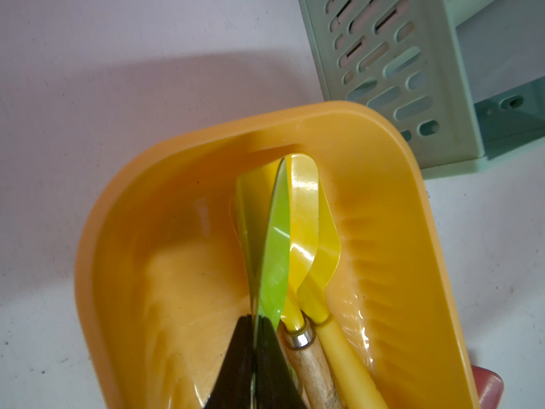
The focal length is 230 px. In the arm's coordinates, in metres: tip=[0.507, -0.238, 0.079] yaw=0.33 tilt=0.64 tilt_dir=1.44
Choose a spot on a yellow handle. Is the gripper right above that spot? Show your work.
Yellow handle: at (356, 387)
Spot straight below the gripper: (224, 292)
Gap right in the picture ≈ 0.082 m
Gap up in the picture ≈ -0.057 m
Picture right, in the arm's axes = (cos(yaw), sin(yaw)) = (cos(0.33), sin(0.33)) = (0.946, 0.324)
Picture up, in the arm's axes = (-sin(yaw), cos(yaw)) = (-0.324, 0.946)
Move = gap right · picture right + gap up · picture up = 0.082 · (0.946, 0.324) + (-0.057) · (-0.324, 0.946) = (0.096, -0.027) m
Goal = tip + move = (0.507, -0.238) + (0.096, -0.027) = (0.603, -0.265) m
Distance to move = √(0.096² + (-0.027)²) = 0.100 m
Lined up (within 0.02 m)? 0.100 ≥ 0.02, so no
